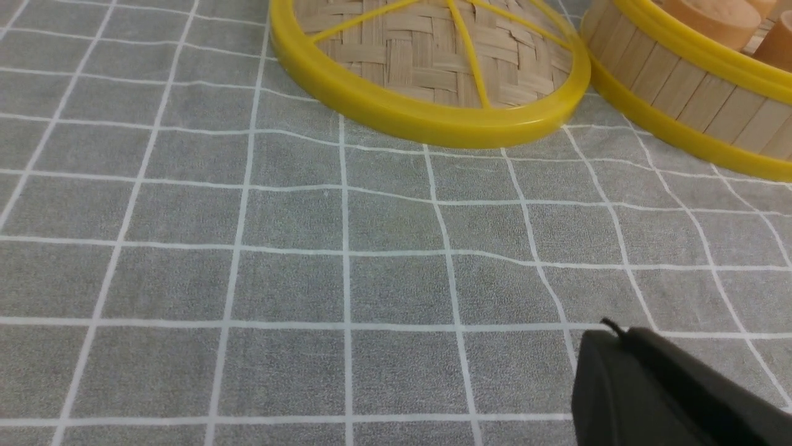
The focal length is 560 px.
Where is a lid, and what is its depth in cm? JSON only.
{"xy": [427, 62], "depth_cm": 34.2}
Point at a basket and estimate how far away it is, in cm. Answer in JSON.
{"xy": [686, 87], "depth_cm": 35.7}
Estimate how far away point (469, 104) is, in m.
0.34
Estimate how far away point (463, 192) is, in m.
0.31
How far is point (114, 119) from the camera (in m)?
0.29
